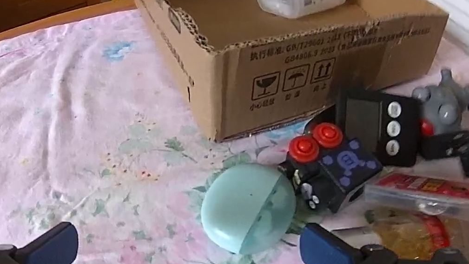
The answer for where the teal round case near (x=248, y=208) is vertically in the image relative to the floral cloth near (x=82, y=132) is down.
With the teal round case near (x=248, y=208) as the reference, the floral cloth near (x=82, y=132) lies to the left in the picture.
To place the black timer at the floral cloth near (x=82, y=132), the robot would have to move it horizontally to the left in the image.
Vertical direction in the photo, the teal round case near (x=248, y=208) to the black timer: up.
